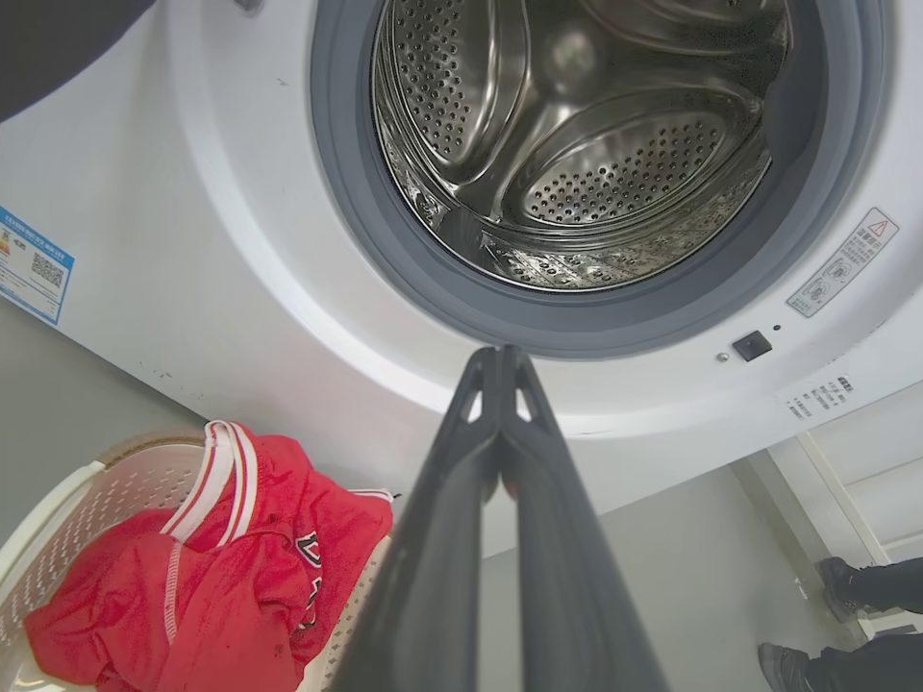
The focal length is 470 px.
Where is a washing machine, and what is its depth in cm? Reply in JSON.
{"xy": [756, 200], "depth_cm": 33.2}
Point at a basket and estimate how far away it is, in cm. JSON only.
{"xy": [140, 477], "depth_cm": 36.3}
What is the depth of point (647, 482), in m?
0.467
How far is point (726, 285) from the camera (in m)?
0.347
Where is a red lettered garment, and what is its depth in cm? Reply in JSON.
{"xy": [196, 606], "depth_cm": 31.3}
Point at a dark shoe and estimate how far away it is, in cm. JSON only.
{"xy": [837, 573], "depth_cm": 154.2}
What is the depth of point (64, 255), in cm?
38.2
